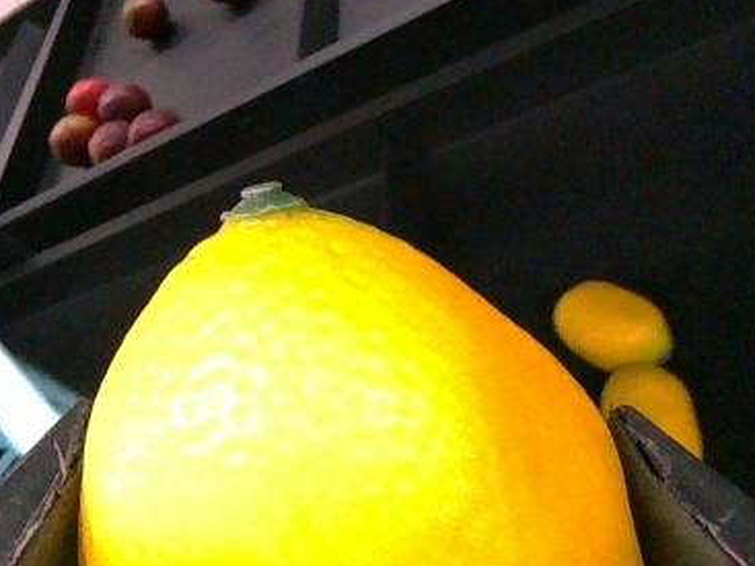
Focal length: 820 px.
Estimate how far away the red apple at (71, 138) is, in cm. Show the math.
Real size: about 7.3 cm
Endpoints: (64, 163), (78, 114)
Size in pixels = sqrt((78 - 64)^2 + (163 - 114)^2) = 51 px
Distance from the camera = focal length * real size / size in pixels = 820 * 7.3 / 51 = 117.4 cm
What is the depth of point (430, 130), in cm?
78.0
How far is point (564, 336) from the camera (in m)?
0.574
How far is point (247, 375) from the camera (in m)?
0.076
